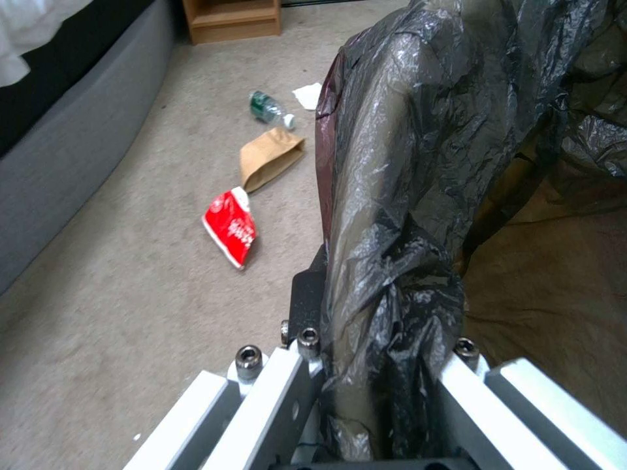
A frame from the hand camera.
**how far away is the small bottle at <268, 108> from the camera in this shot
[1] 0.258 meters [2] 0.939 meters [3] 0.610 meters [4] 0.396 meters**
[2] 0.939 meters

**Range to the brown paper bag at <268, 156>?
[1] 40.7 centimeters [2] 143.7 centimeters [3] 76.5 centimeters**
[3] 76.5 centimeters

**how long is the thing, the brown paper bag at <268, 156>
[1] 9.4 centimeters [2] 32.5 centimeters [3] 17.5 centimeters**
[3] 17.5 centimeters

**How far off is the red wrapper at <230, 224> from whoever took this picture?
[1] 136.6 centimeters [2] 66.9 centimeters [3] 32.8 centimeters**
[2] 66.9 centimeters

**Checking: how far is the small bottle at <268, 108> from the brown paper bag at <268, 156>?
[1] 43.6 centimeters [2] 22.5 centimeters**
[2] 22.5 centimeters

